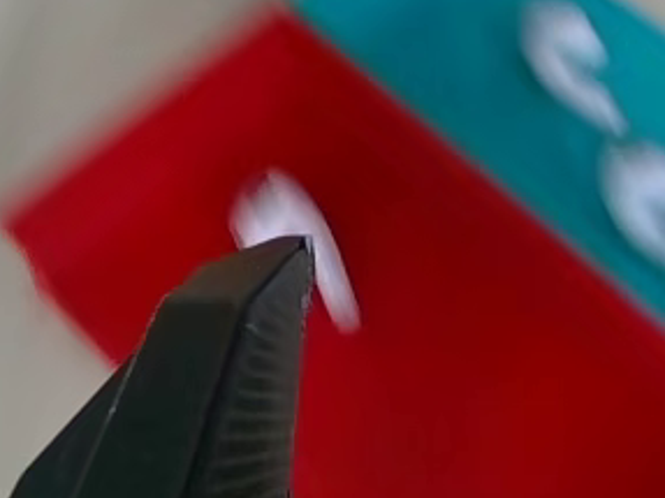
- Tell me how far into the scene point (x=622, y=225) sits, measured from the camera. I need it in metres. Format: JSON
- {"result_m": 0.197}
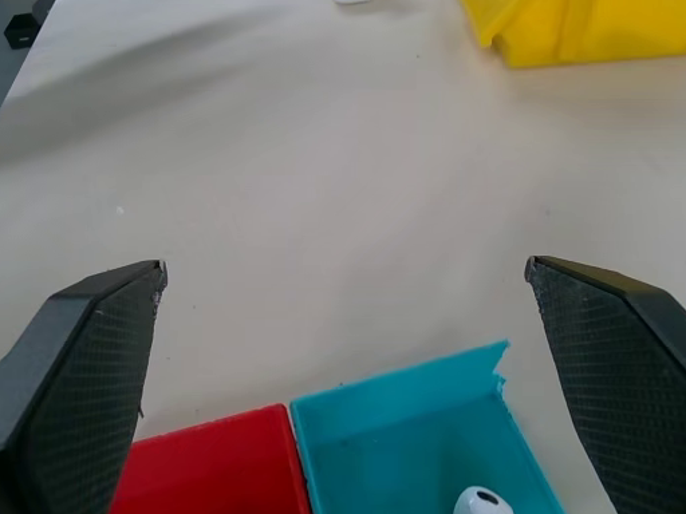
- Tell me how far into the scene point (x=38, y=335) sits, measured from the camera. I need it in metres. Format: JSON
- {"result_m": 0.066}
